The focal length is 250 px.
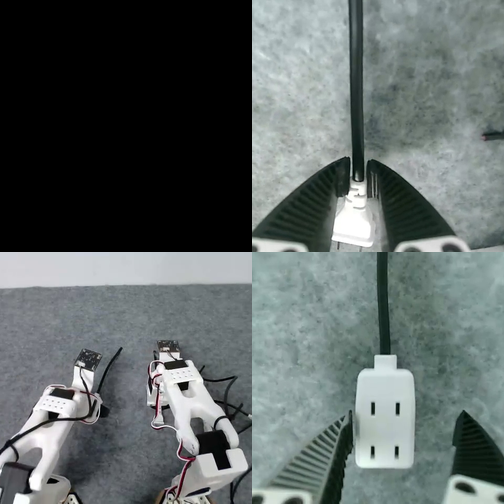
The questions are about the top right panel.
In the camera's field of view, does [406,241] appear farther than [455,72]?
No

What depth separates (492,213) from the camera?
0.482ft

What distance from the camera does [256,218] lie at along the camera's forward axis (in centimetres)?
15.2

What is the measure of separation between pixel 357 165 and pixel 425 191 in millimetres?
47

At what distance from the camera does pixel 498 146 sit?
5.07 inches

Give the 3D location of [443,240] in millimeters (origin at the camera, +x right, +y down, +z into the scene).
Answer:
(20, 35, 76)

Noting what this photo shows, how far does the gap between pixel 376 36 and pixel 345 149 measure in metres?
0.06

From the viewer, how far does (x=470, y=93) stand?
11.7 centimetres

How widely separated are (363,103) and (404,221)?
5.7cm

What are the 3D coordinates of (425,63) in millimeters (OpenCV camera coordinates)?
(22, -28, 112)

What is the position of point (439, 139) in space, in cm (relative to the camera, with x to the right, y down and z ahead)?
(3.2, 0.7, 12.8)

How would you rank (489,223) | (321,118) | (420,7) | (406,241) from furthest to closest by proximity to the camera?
(489,223)
(321,118)
(420,7)
(406,241)

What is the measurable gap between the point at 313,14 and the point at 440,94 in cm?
6.7

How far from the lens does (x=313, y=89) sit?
11.8 centimetres

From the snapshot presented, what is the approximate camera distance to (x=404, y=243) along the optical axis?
7.7cm

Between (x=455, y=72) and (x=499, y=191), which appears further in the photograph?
(x=499, y=191)

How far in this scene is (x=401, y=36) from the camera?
10.8 cm

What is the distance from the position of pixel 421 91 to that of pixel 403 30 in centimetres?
2.8

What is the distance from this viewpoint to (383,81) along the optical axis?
0.379ft

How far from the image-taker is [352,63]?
10.1cm

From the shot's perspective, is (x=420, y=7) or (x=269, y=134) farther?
(x=269, y=134)

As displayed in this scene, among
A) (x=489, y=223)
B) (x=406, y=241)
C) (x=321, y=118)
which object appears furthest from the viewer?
(x=489, y=223)

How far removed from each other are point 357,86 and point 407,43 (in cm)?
2.9
